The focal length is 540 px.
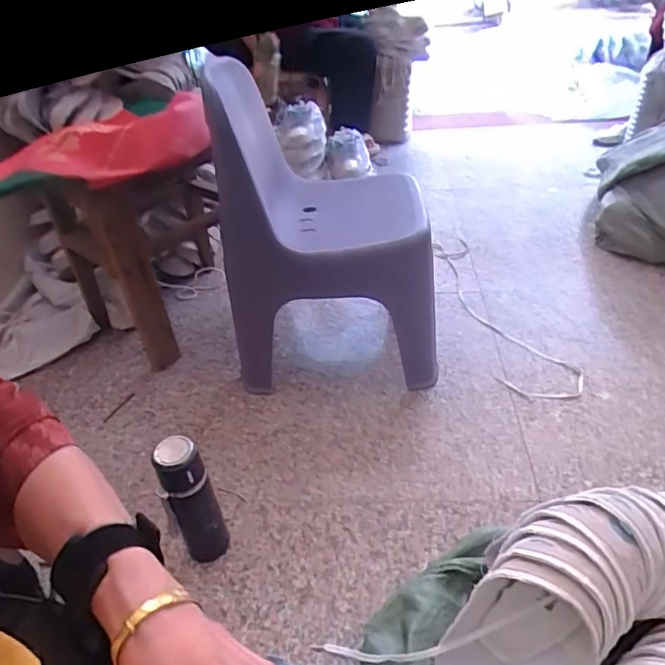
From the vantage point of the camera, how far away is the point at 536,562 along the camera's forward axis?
634 mm

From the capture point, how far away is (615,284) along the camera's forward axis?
4.376 ft

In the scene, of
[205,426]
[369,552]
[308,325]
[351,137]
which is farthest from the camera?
[351,137]

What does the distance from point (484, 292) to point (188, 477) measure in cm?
87.2

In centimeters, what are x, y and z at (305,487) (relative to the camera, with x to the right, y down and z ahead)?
(-4.6, 26.9, 93.3)

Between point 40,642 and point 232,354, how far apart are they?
2.863ft

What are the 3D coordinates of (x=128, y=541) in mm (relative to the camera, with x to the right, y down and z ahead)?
(-116, 119, 306)

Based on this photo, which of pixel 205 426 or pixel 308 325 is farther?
pixel 308 325

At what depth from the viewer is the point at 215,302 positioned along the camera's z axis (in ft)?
4.30

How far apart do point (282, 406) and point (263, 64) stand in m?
0.87

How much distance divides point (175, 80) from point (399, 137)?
81.7 cm

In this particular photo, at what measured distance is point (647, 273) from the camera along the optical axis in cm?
136.1

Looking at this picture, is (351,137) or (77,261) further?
(351,137)

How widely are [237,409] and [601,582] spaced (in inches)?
27.12

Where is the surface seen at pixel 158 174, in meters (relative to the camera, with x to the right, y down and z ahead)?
(-0.433, -0.394, 1.343)

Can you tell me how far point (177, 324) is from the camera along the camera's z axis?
4.152ft

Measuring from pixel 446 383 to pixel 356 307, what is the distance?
0.28 meters

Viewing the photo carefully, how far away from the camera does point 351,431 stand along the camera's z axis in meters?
1.03

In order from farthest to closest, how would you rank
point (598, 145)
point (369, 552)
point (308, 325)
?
point (598, 145) > point (308, 325) > point (369, 552)

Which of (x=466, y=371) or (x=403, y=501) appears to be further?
(x=466, y=371)

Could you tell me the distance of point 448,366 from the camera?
3.739 ft

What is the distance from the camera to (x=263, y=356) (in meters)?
1.05

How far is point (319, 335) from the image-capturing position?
1.23 m
